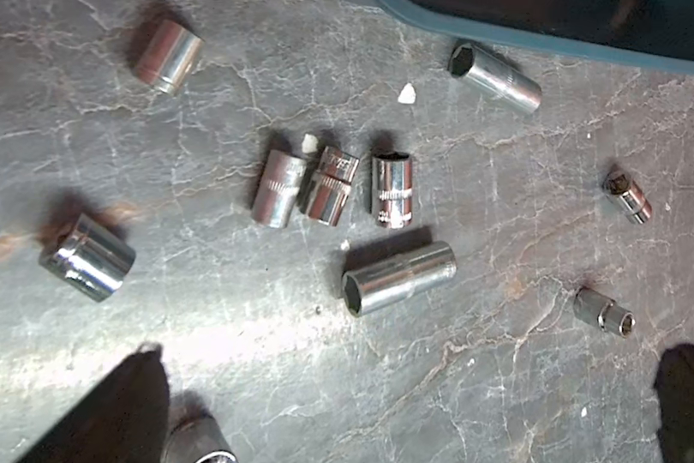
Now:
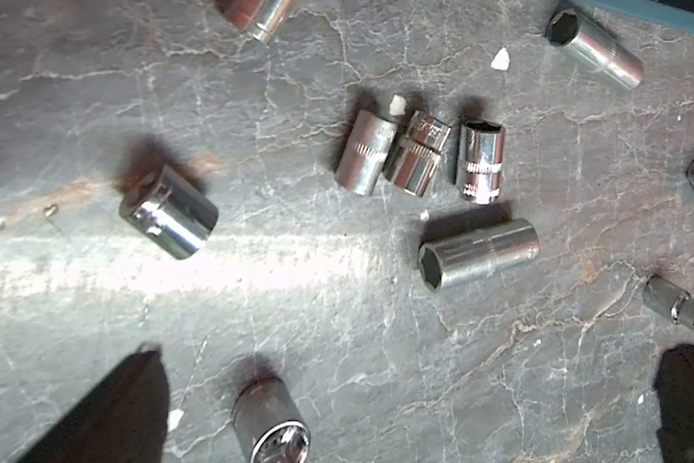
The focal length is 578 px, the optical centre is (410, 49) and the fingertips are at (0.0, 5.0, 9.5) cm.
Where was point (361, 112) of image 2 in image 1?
[273, 152]
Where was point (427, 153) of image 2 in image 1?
[337, 185]
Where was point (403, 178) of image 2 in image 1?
[317, 210]
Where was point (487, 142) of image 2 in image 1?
[395, 170]
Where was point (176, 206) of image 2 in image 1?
[95, 251]
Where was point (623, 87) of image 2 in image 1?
[525, 110]
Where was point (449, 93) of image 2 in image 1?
[359, 129]
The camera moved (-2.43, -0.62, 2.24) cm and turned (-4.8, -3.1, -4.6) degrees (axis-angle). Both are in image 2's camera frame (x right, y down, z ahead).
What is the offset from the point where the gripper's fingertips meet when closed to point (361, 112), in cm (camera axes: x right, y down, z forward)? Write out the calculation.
Match in image 1: (273, 152)
Lens distortion: small
Corrected for the turn = (273, 152) rotated by (4.8, 3.1, 4.6) degrees = (301, 92)
Shift in x = 301 - 361 = -60 px
Pixels from centre = 301 - 410 = -109 px
Depth = (focal length × move right - pixels from centre × move ahead) / shift = (578 × (-2.43) - (-109) × 2.24) / (-60) = (-1404.54 - (-244.16)) / (-60) = -1160.38 / (-60) = 19.3 cm
Right of the camera = (x - centre x) × depth / focal length = (361 - 410) × 19.3 / 578 = -1.6 cm
Down from the camera = (y - centre y) × depth / focal length = (112 - 49) × 19.3 / 578 = 2.1 cm
From the fingertips = (right, down, depth) - fingertips = (-1.6, 2.1, 19.3) - (0.0, 5.0, 9.5) = (-1.6, -2.9, 9.8) cm
If I closed now, would that point be between the fingertips? no
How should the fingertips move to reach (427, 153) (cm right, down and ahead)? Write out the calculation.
Match in image 1: (337, 185)
Lens distortion: small
Corrected for the turn = (337, 185) rotated by (4.8, 3.1, 4.6) degrees = (361, 129)
Shift in x = 361 - 427 = -66 px
Pixels from centre = 361 - 410 = -49 px
Depth = (focal length × move right - pixels from centre × move ahead) / shift = (578 × (-2.43) - (-49) × 2.24) / (-66) = (-1404.54 - (-109.76)) / (-66) = -1294.78 / (-66) = 19.6 cm
Right of the camera ≈ 0.6 cm
Down from the camera ≈ 3.3 cm
From the fingertips = (right, down, depth) - fingertips = (0.6, 3.3, 19.6) - (0.0, 5.0, 9.5) = (0.6, -1.7, 10.1) cm
If I closed now, would that point be between the fingertips? no
